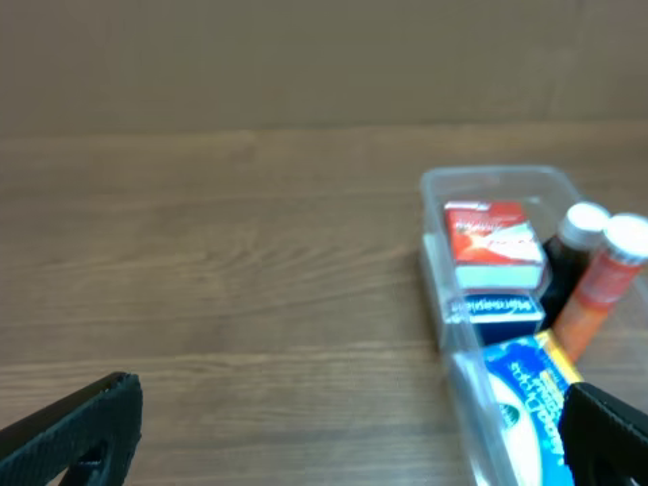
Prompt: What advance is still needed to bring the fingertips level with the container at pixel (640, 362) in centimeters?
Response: 21.4 centimeters.

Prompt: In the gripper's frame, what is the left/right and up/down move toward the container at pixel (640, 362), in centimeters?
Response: 24.4 centimeters right / 17.7 centimeters down.

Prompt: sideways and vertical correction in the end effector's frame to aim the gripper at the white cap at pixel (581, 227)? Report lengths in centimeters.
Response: 16.7 centimeters right / 5.6 centimeters down.

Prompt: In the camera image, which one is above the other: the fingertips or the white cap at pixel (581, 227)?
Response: The white cap at pixel (581, 227).

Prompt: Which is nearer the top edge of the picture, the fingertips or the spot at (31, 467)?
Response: The fingertips.

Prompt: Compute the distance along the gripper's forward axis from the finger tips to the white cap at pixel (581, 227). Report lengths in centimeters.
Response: 21.9 centimeters.

